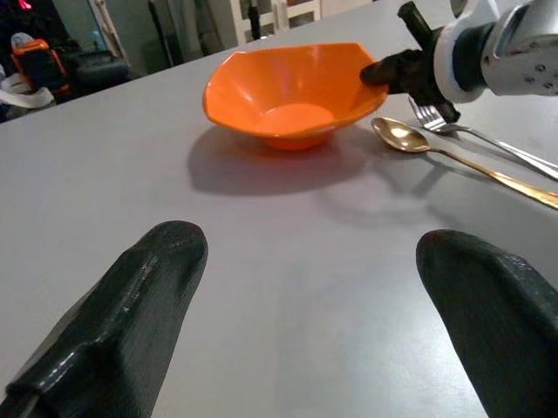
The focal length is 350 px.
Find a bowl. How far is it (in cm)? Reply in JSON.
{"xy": [285, 96], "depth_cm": 42.9}
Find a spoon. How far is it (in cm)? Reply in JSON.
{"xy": [396, 134], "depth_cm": 35.4}
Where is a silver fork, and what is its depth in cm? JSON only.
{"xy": [429, 117], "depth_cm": 36.1}
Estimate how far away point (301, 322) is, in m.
0.210
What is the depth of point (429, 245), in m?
0.097
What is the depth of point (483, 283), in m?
0.073
